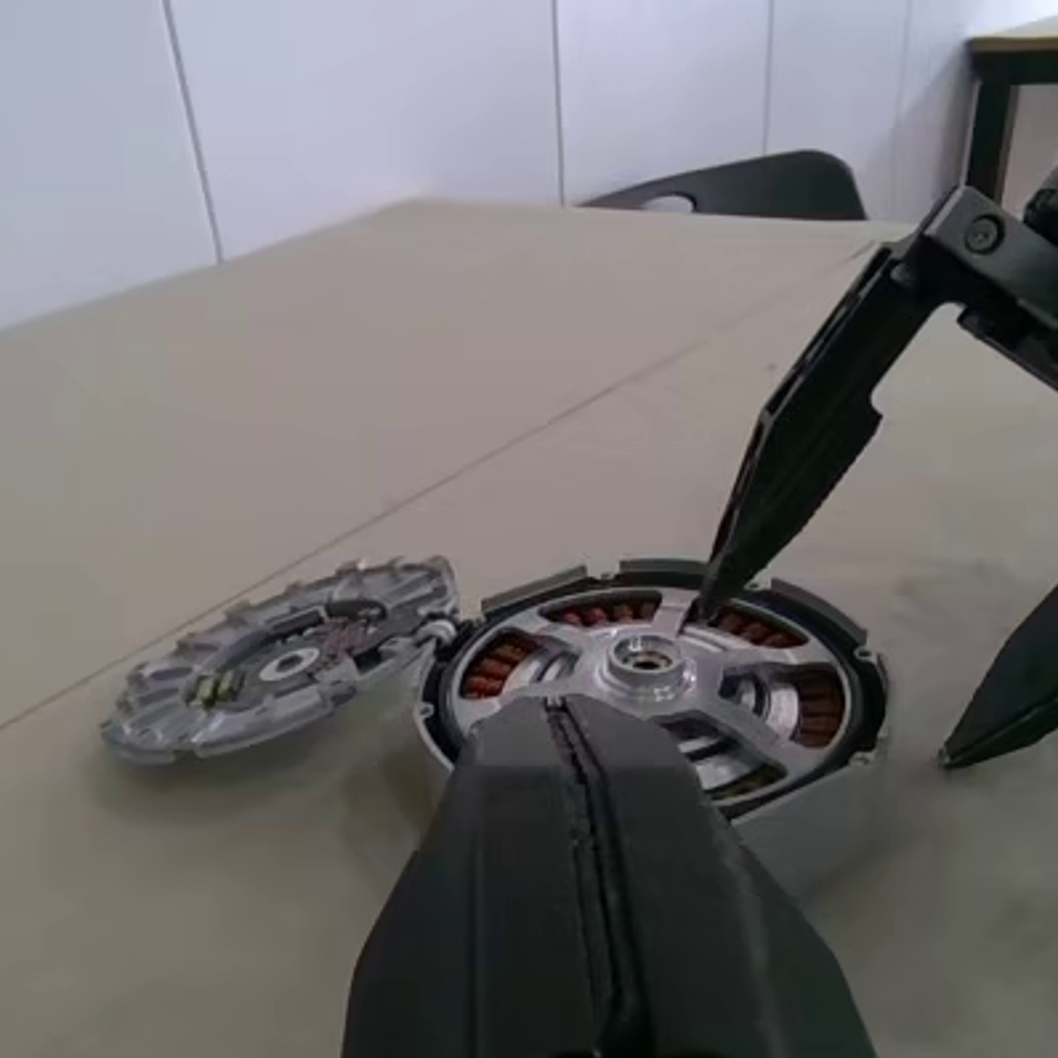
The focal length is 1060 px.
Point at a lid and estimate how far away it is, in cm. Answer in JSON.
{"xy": [259, 676], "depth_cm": 25.7}
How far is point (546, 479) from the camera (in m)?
0.366
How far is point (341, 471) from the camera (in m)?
0.394
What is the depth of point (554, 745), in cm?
8.1
